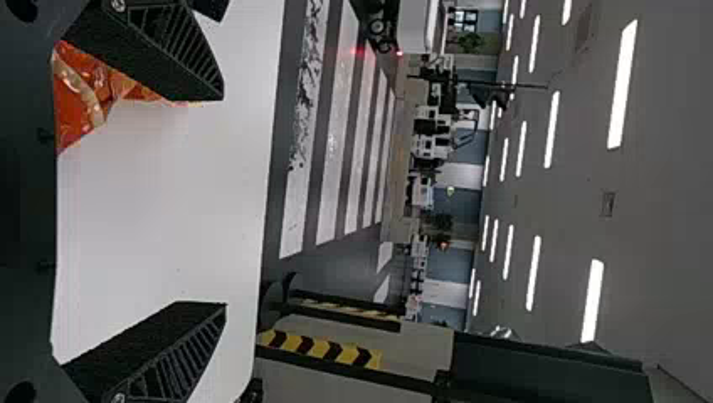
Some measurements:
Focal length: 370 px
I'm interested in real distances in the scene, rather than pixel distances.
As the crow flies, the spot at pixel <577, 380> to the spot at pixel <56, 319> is 64.4 inches.
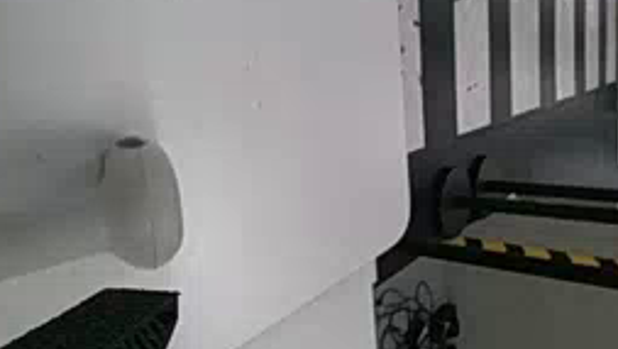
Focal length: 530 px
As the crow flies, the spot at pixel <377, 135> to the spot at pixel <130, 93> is 10.9 inches.
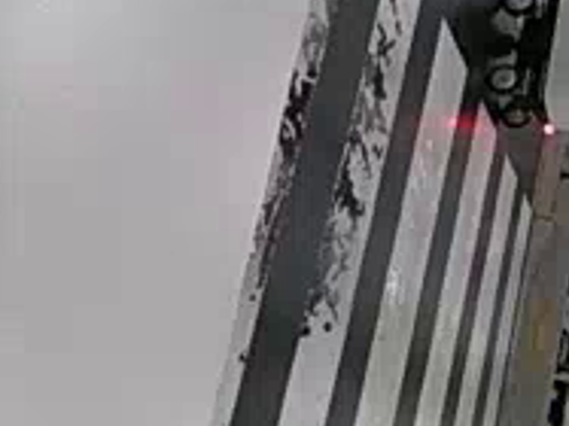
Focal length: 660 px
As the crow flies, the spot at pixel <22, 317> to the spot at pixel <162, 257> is 3.8 inches.
